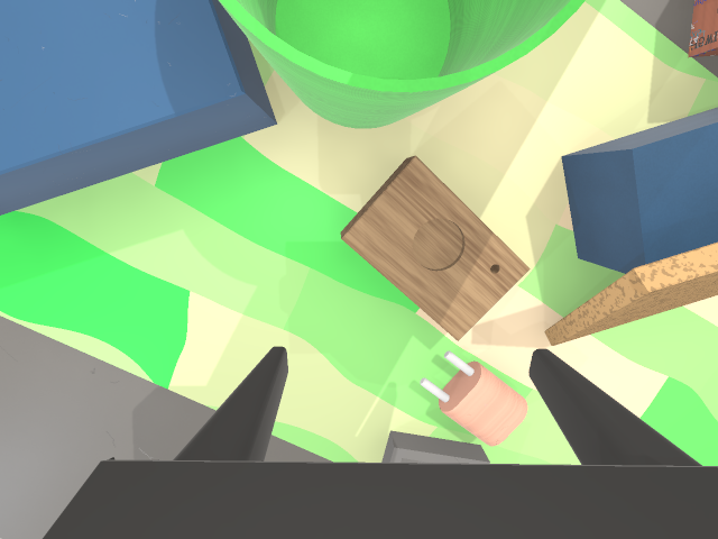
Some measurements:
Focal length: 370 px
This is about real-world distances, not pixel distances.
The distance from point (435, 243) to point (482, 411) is 0.09 metres.
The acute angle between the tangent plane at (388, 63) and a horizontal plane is 0°.
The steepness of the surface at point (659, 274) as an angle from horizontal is 38°.
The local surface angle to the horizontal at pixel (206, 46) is 0°.
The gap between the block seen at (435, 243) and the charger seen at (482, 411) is 0.01 metres.
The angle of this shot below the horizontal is 76°.
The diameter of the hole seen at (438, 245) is 0.02 metres.
